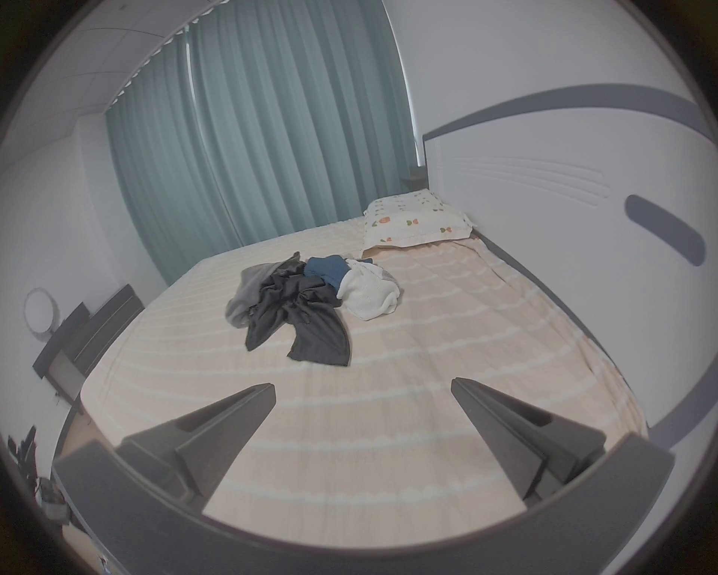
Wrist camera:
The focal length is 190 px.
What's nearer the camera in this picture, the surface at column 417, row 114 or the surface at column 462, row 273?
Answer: The surface at column 462, row 273.
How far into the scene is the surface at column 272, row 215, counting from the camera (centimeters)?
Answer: Approximately 155.3 centimeters.
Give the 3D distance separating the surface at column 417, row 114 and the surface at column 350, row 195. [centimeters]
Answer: Approximately 78.5 centimeters.
